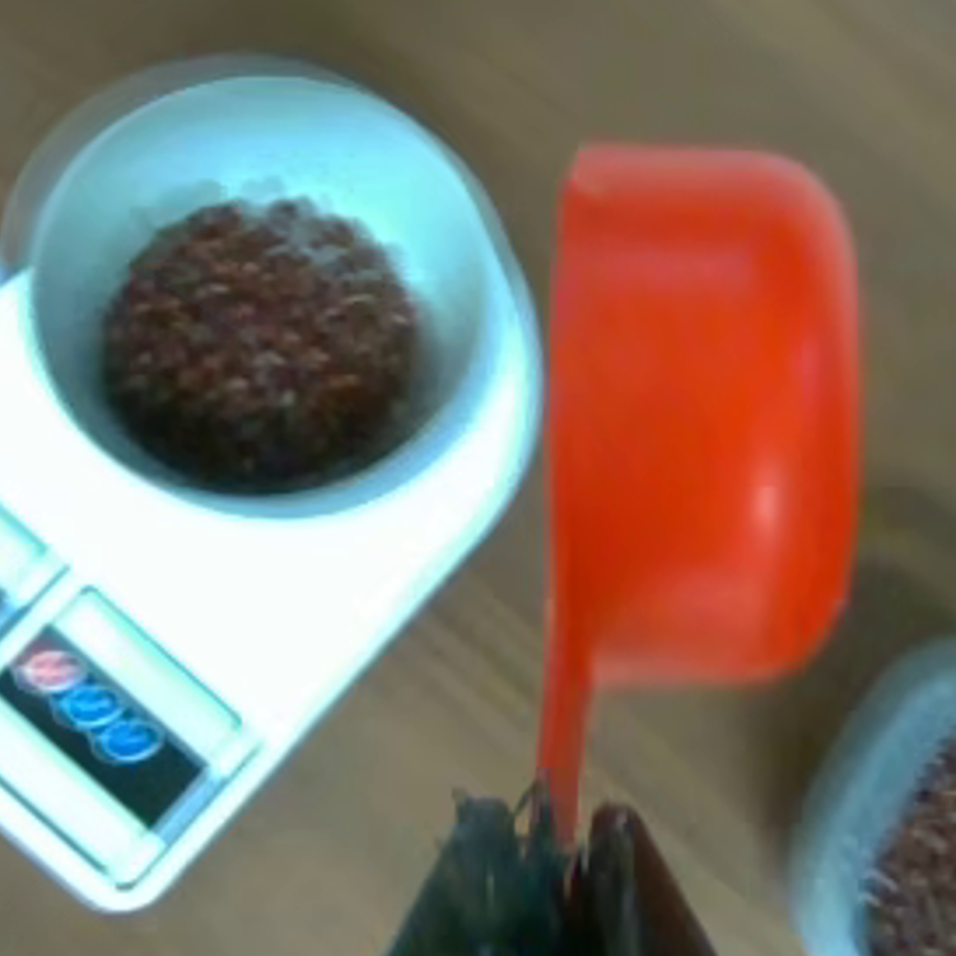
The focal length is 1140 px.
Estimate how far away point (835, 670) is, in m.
0.395
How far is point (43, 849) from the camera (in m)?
0.309
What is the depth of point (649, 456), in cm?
11.3
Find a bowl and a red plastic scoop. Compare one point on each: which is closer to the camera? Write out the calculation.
Bowl: pixel (232, 127), depth ≈ 30.7 cm
Red plastic scoop: pixel (684, 446), depth ≈ 11.3 cm
Depths: 11.3 < 30.7
Closer to the camera: red plastic scoop
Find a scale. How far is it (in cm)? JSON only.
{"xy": [99, 625], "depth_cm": 31.9}
